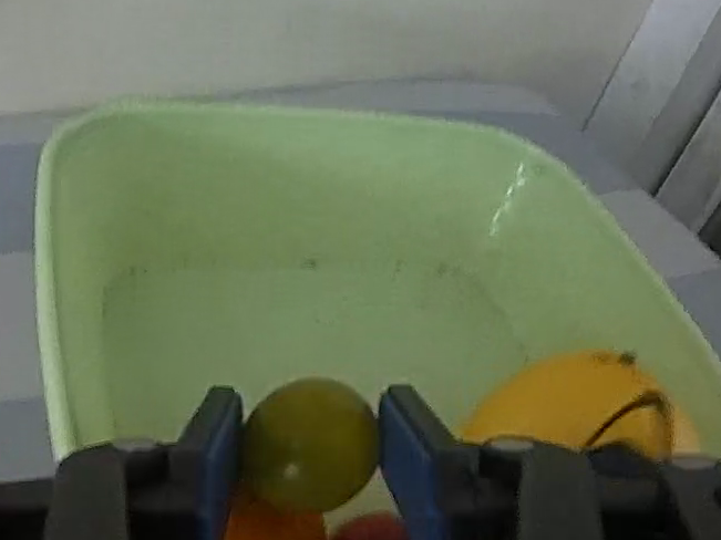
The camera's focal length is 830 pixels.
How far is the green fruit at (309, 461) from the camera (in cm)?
14.6
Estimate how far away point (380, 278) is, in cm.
27.4
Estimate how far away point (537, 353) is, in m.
0.262
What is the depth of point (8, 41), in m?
0.286
